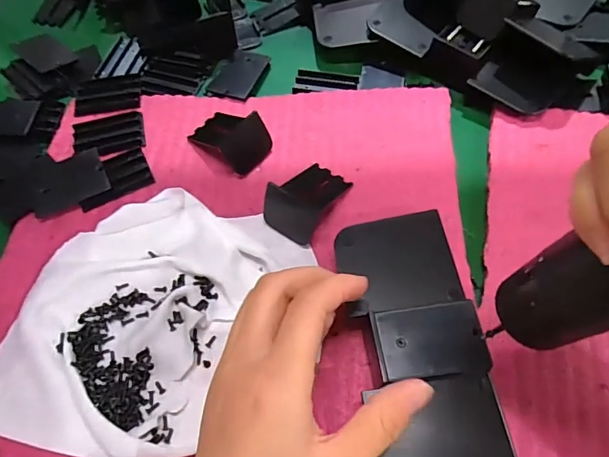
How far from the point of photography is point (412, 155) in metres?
0.335

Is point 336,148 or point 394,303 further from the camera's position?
point 336,148

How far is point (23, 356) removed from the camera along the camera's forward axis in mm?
275

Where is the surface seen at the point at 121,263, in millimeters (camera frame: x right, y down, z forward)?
(-121, 23, 302)

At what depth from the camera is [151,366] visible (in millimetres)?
273

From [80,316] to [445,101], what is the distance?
296 millimetres

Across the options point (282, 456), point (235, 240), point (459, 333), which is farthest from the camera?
point (235, 240)

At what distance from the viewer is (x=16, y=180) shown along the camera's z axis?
33.7 cm

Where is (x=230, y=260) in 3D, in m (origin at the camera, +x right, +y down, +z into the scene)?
(-0.047, 0.020, 0.292)

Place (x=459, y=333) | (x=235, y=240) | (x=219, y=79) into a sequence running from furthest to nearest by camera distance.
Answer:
(x=219, y=79), (x=235, y=240), (x=459, y=333)

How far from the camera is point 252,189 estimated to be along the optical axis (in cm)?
33.3

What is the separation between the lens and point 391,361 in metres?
0.241

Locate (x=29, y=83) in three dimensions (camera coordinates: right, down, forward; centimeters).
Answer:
(-23.2, -12.3, 38.6)

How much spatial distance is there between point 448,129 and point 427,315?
0.506 ft

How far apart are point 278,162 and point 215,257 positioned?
0.304 feet

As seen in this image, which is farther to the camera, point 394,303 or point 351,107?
point 351,107

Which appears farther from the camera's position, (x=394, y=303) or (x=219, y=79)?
(x=219, y=79)

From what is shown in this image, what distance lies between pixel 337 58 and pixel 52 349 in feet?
1.010

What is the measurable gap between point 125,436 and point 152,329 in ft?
0.200

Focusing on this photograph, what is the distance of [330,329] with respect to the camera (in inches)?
11.03

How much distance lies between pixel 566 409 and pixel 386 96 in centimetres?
24.3

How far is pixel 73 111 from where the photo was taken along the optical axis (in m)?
0.373

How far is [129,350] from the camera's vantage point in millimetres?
278
